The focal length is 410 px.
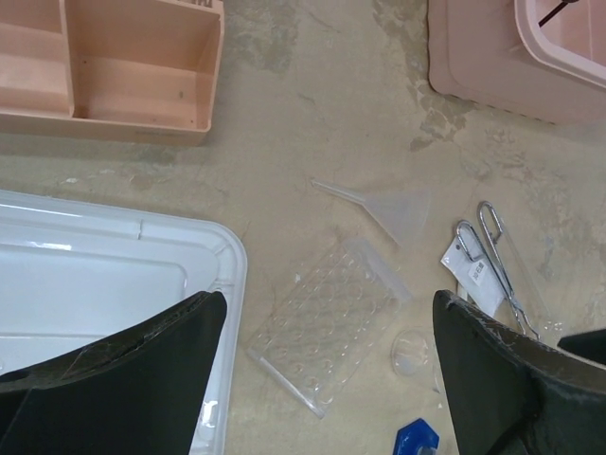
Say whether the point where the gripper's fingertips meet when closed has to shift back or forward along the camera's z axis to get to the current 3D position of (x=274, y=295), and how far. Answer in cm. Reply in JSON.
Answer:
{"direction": "forward", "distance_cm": 20.1}

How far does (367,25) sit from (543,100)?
0.666ft

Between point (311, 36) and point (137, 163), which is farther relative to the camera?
point (311, 36)

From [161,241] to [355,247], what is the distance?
170 millimetres

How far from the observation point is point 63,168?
11.71 inches

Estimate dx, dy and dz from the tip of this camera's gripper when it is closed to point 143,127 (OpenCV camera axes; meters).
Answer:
(-0.113, -0.092, 0.133)

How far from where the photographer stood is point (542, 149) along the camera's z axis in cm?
50.5

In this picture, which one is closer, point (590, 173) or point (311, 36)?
point (311, 36)

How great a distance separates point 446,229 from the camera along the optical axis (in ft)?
1.41

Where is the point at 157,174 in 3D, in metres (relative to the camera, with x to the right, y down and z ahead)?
(-0.109, -0.040, 0.320)

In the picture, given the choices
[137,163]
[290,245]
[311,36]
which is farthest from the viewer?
[311,36]

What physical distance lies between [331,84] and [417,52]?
119 millimetres

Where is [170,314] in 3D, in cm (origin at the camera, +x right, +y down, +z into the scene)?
(-3.7, 2.4, 11.8)

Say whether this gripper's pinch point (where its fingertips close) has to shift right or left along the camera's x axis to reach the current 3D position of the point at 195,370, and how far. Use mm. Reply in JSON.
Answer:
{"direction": "left", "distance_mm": 40}

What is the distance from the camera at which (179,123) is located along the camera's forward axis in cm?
32.6

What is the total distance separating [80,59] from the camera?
0.30 meters

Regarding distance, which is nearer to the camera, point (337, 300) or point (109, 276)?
point (109, 276)

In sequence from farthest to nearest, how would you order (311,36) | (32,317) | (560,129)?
(560,129), (311,36), (32,317)

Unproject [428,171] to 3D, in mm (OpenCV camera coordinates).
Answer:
(135, -60, 425)

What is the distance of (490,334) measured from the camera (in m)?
0.09

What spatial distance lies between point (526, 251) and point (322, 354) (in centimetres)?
29.8

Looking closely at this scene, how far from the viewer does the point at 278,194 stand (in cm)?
35.7

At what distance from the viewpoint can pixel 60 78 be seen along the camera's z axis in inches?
10.87

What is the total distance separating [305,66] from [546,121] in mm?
334

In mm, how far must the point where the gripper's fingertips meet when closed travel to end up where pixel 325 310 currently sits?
223

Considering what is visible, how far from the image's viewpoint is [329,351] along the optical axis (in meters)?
0.36

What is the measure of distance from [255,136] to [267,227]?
78 mm
